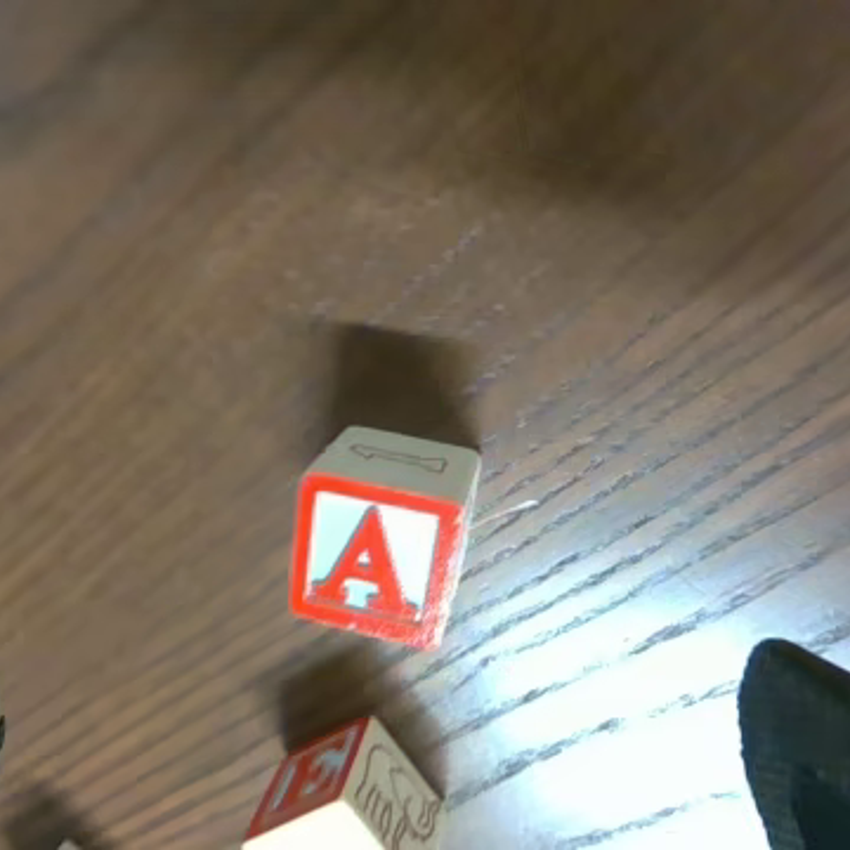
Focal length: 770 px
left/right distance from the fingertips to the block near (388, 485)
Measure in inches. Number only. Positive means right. 0.2
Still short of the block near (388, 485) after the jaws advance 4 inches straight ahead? Nope.
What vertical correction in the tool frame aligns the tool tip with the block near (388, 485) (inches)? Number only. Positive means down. -0.2
